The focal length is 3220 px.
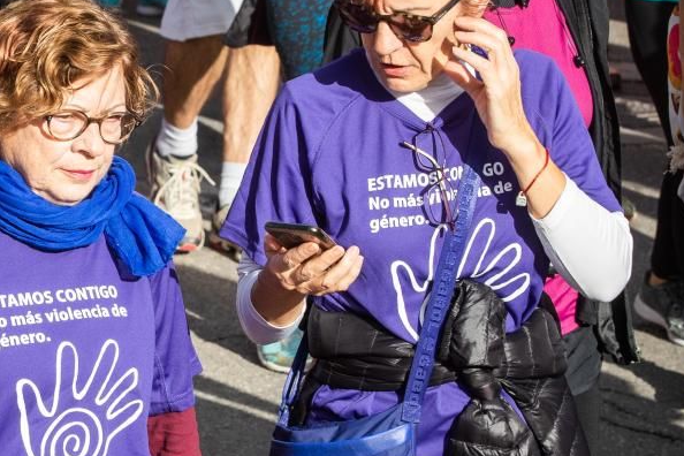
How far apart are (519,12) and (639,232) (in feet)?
20.8

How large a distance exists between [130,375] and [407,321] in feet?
1.88

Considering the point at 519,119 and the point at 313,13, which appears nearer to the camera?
the point at 519,119

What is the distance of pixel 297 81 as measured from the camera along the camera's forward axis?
5.77 m

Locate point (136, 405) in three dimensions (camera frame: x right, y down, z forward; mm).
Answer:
(-335, 290, 5244)

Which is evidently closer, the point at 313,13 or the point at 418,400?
the point at 418,400

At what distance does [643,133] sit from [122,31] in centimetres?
994

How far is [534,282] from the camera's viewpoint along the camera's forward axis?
5706 mm

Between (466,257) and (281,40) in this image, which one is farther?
(281,40)

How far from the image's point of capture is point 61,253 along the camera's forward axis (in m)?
5.14

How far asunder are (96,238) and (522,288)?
2.82 feet

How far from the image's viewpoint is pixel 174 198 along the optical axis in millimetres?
12300

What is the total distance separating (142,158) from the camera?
14.0 meters

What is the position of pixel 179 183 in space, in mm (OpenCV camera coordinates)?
(-623, -170, 12324)

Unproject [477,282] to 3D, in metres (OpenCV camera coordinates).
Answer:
(0.23, 0.09, 5.59)

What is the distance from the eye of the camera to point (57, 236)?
16.6 feet

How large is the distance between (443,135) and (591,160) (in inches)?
12.5

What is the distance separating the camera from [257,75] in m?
12.1

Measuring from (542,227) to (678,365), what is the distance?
547 cm

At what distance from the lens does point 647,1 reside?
10.6m

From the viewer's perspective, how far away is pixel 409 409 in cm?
544
